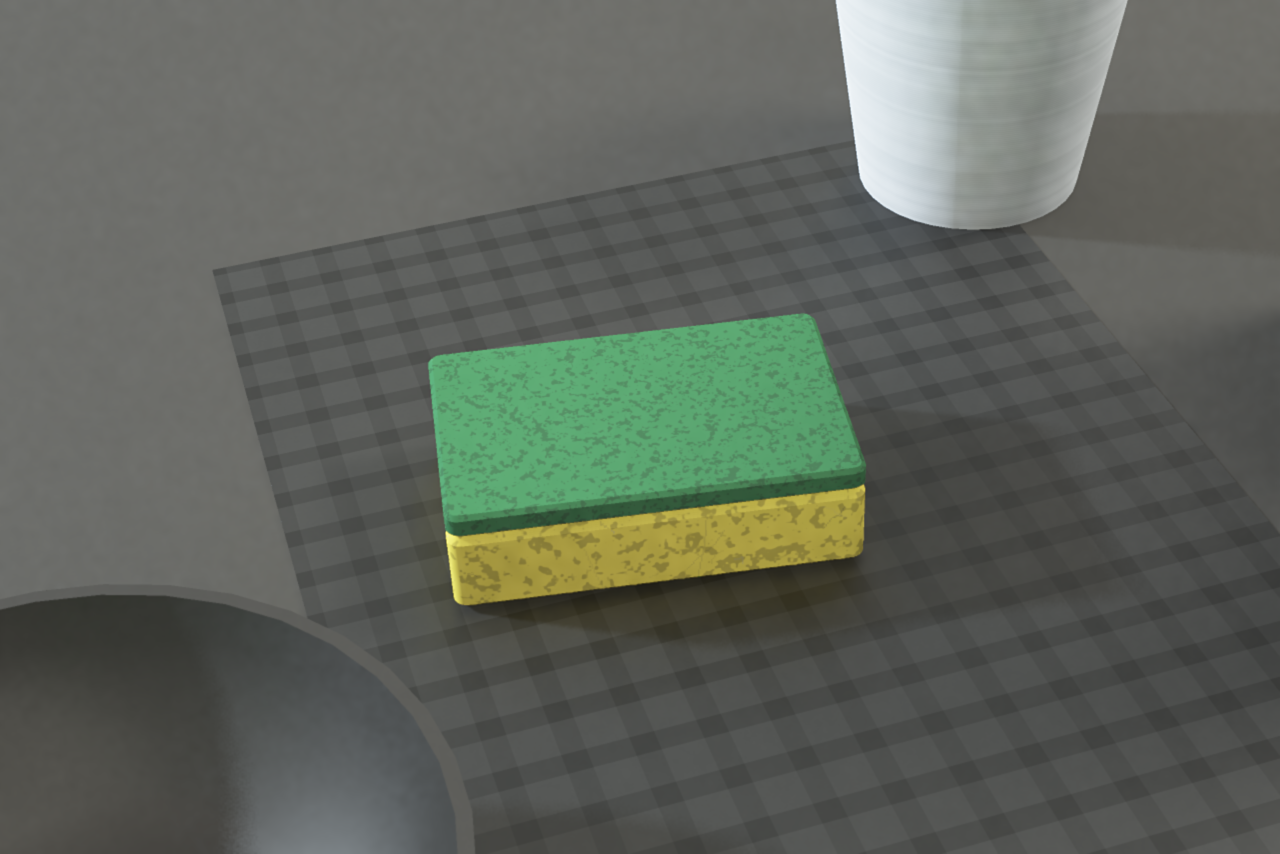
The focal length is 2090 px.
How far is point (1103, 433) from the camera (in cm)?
50.3
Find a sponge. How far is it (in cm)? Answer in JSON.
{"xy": [644, 458], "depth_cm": 45.9}
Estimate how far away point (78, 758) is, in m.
0.413
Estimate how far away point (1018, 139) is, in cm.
55.1
